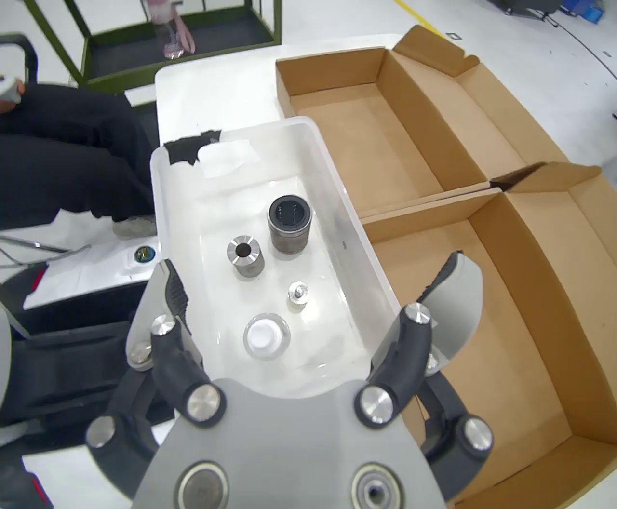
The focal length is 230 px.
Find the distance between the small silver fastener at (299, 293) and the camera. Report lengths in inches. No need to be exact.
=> 10 in
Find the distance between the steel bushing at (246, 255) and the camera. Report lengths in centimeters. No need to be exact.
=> 28 cm
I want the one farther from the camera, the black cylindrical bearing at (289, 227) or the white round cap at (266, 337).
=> the black cylindrical bearing
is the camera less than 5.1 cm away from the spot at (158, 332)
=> no
